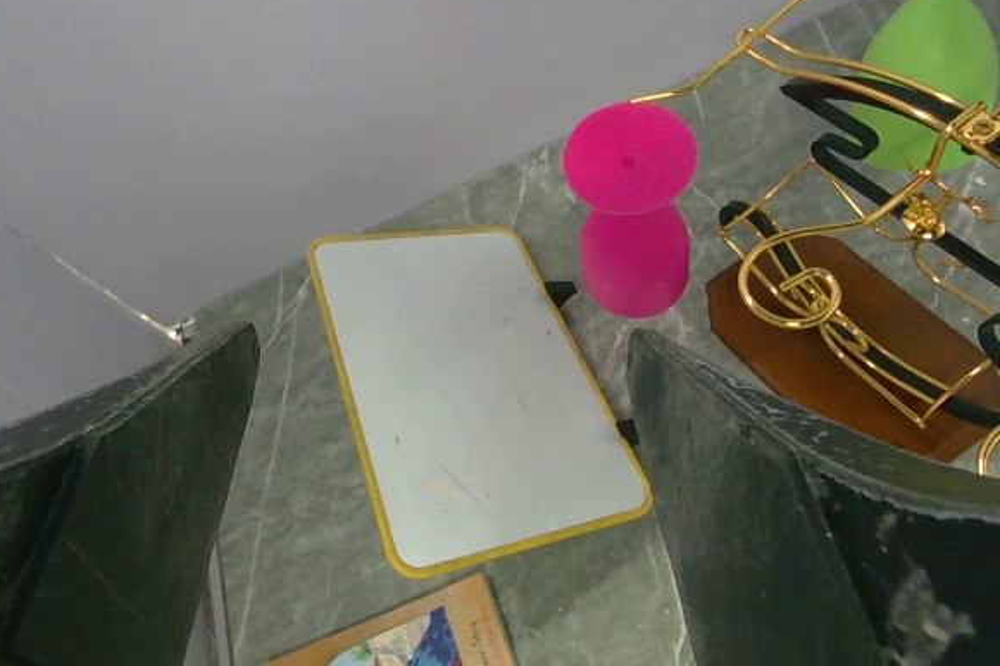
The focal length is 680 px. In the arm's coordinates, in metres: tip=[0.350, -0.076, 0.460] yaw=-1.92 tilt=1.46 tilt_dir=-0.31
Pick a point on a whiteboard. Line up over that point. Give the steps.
Whiteboard: pixel (495, 454)
Going straight down, the gripper lands at: (619, 599)
Error right in the image ≈ -0.073 m
Error up in the image ≈ 0.088 m
Image right, in the arm's axes = (cos(yaw), sin(yaw)) = (cos(-1.92), sin(-1.92)) = (-0.342, -0.940)
Image up, in the arm's axes = (-sin(yaw), cos(yaw)) = (0.940, -0.342)
Move = error right × image right + error up × image up = -0.073 × (-0.342, -0.940) + 0.088 × (0.940, -0.342) = (0.108, 0.039) m
New position = tip + move = (0.350, -0.076) + (0.108, 0.039) = (0.458, -0.037) m
Distance to move = √(0.108² + 0.039²) = 0.115 m
Lined up already (within 0.02 m)? 0.115 ≥ 0.02, so no
